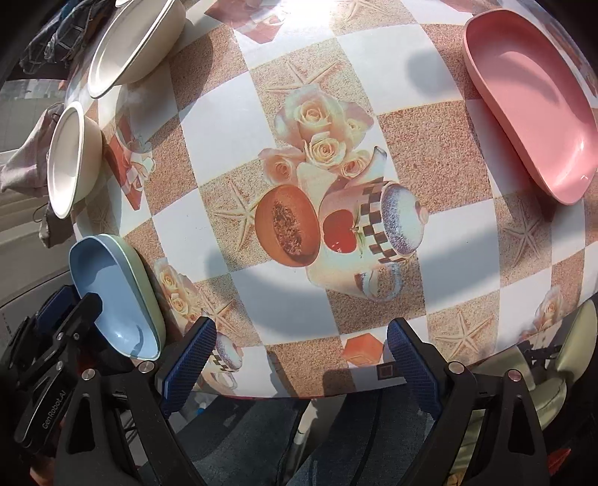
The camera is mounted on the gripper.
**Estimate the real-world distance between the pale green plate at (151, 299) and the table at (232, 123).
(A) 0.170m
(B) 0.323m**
A

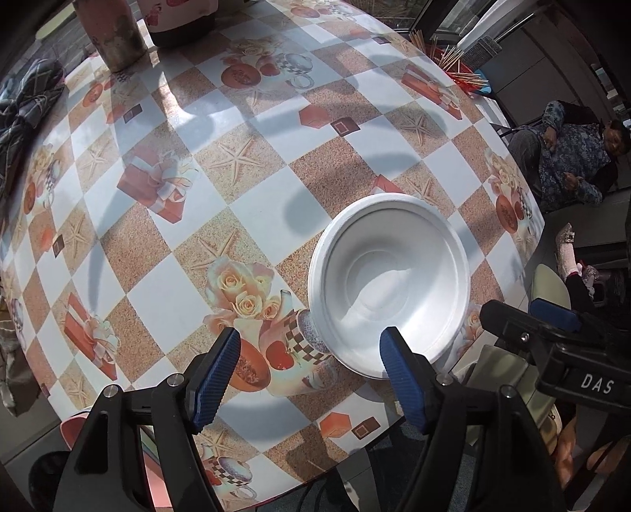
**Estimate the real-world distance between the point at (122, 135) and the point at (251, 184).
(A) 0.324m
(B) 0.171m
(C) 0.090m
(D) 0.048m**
B

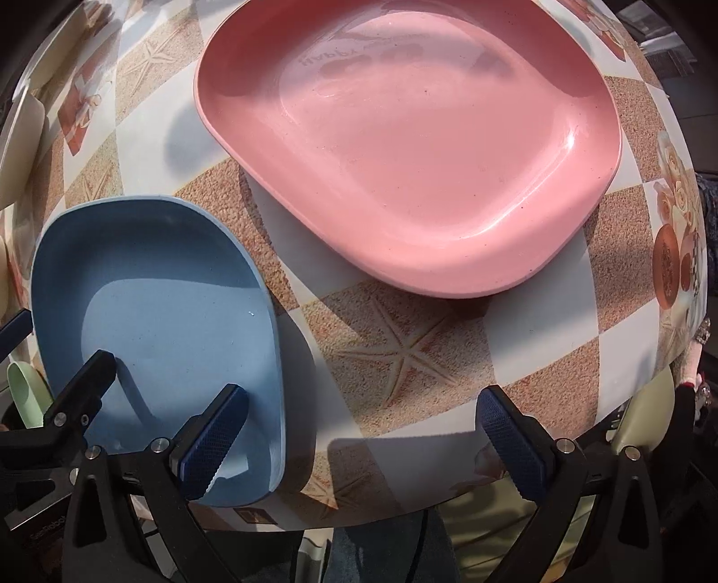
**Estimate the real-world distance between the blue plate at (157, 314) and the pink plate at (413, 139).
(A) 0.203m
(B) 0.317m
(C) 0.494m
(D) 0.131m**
D

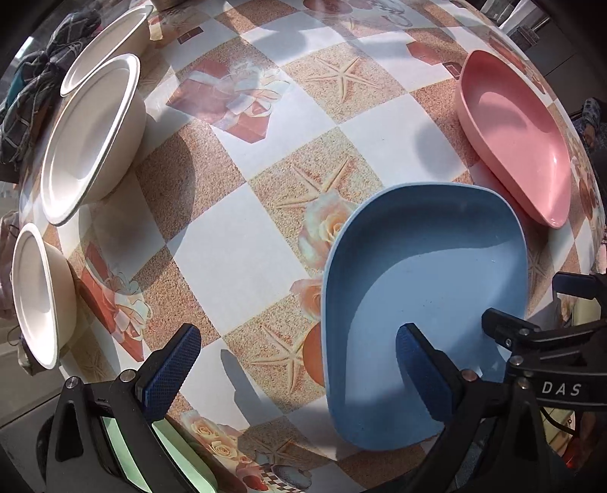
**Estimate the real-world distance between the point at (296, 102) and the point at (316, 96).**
0.015m

